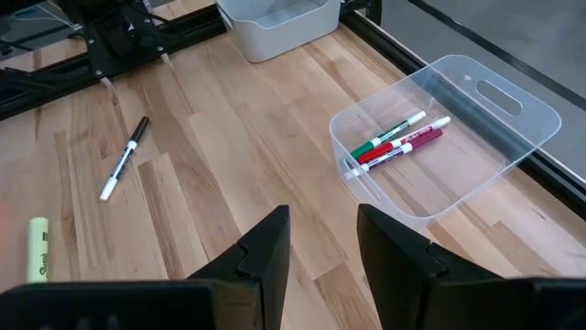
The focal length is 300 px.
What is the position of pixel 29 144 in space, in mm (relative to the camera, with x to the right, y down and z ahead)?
(-412, -32, 447)

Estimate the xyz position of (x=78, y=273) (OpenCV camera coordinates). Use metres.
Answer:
(-0.248, 0.121, 0.329)

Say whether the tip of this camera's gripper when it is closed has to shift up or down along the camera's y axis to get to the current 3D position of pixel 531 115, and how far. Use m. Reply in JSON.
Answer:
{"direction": "up", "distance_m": 0.070}

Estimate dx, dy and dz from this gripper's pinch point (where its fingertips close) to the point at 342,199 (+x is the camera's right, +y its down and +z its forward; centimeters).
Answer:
(4.0, 2.1, 23.9)

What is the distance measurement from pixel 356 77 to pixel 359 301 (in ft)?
1.050

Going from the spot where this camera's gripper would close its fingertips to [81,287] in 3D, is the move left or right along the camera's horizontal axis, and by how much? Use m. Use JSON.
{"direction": "left", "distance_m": 0.037}

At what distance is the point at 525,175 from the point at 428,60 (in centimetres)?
163.7

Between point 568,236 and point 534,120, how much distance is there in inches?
4.83

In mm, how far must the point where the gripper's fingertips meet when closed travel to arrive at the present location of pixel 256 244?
41

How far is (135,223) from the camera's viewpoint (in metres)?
0.356

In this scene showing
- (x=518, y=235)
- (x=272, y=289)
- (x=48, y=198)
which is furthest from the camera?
(x=48, y=198)

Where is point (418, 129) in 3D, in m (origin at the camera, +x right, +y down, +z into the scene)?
(0.151, -0.045, 0.374)

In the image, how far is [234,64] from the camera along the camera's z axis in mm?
505

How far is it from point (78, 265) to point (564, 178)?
549mm

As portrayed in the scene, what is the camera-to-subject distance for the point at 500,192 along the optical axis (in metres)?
0.333

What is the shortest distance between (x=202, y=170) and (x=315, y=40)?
30.3cm

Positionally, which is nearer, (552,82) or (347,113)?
(347,113)

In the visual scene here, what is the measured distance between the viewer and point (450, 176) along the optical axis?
1.147 feet

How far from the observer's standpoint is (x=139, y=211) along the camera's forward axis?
0.365m

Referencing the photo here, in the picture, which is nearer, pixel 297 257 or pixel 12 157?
pixel 297 257

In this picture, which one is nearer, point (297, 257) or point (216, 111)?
point (297, 257)

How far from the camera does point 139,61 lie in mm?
509

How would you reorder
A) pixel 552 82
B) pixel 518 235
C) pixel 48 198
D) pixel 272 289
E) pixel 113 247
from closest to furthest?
pixel 272 289
pixel 518 235
pixel 113 247
pixel 48 198
pixel 552 82

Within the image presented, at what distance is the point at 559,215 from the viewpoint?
312 mm

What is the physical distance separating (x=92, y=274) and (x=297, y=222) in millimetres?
235

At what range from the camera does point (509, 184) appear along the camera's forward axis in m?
0.337

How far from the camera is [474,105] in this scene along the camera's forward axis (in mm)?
366
